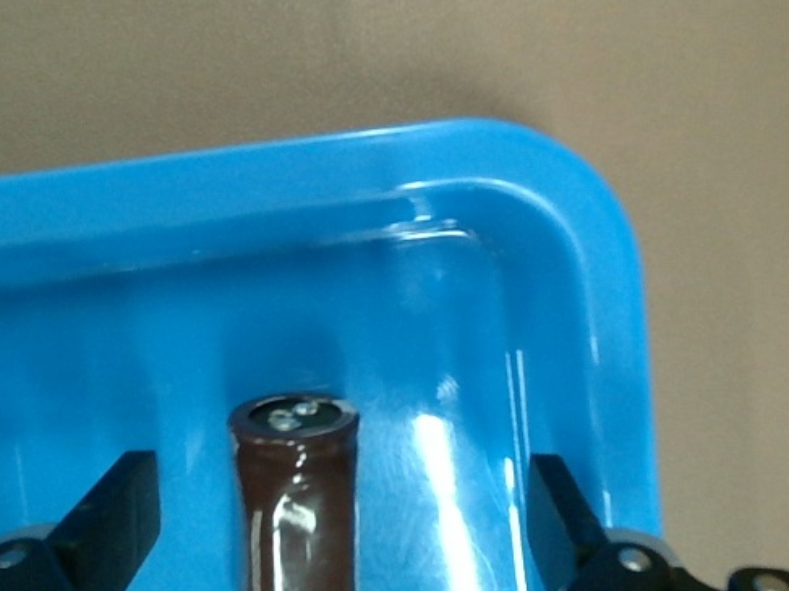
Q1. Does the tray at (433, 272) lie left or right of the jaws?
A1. right

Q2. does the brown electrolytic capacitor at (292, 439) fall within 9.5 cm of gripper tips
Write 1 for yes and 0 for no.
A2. 1

